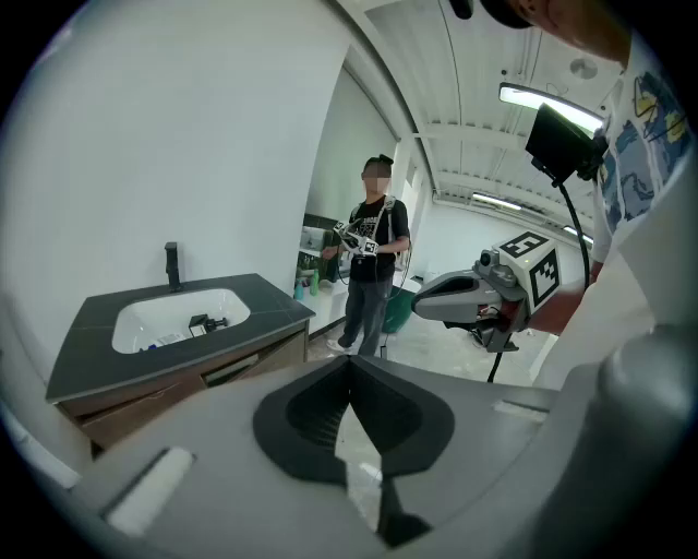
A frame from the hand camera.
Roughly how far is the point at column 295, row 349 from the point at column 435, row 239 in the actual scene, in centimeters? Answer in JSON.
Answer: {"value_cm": 383.3}
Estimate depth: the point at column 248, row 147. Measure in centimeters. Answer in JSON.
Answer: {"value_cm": 54.3}
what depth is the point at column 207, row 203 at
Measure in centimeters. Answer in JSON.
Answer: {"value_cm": 51.3}
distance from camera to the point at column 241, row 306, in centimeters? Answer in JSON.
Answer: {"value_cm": 52.2}
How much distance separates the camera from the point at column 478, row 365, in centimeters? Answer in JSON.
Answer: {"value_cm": 151.0}
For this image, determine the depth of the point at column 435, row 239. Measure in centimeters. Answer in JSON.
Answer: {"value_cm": 350.2}
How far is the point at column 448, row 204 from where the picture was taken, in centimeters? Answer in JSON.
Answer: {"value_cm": 329.7}
